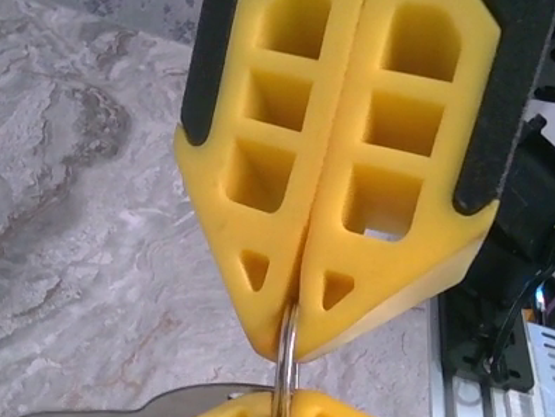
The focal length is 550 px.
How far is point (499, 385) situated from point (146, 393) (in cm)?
25.3

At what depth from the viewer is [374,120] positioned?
0.085 meters

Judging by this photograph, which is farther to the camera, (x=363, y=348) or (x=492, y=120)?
(x=363, y=348)

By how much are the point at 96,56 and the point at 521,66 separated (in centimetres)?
56.6

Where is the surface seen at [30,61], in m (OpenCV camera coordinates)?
(-0.245, -0.146, 0.543)

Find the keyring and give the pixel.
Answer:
(291,361)

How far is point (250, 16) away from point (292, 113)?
0.055ft

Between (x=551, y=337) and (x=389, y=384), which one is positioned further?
(x=551, y=337)

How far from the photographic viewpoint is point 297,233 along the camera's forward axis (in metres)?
0.084

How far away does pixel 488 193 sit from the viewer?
76 millimetres

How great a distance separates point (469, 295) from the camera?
442mm

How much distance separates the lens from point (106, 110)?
517 mm

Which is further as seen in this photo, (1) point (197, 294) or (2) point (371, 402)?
(1) point (197, 294)

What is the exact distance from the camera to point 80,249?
0.398 m

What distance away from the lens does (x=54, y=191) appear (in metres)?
0.431

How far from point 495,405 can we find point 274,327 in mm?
367

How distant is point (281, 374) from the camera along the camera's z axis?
3.21 inches

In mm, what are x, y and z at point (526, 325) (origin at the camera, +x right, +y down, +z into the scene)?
(208, 98, 460)
